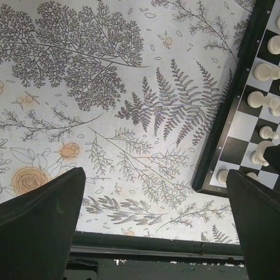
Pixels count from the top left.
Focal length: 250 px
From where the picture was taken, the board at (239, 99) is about 0.28 metres away.
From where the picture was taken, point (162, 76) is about 0.28 metres away.
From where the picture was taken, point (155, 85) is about 0.28 metres away.
